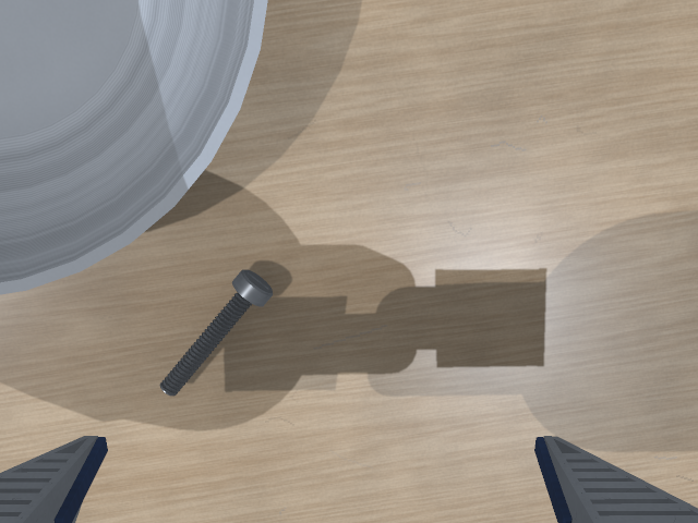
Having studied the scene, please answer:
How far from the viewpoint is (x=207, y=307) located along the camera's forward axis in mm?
216

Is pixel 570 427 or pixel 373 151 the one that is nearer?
pixel 373 151

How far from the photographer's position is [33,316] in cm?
21.6

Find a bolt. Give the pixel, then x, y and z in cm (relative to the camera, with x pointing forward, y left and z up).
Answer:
(218, 328), at (20.9, 3.7, -1.9)

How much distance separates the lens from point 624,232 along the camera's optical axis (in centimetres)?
21.1

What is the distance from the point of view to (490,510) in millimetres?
233

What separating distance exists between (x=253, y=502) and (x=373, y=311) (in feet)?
0.243

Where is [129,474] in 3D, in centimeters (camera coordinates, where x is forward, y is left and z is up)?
(22.9, 6.9, -6.7)

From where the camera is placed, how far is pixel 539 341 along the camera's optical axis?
219 mm

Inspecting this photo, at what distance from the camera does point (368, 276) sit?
21.4cm

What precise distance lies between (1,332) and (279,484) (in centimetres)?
9.5

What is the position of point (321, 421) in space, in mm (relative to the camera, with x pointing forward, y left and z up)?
(225, 9, -50)

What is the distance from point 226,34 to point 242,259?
0.066 metres

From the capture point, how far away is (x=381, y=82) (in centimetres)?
20.1

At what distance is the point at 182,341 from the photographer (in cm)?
21.8

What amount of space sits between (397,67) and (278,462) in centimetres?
12.6

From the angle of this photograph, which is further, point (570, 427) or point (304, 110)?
point (570, 427)
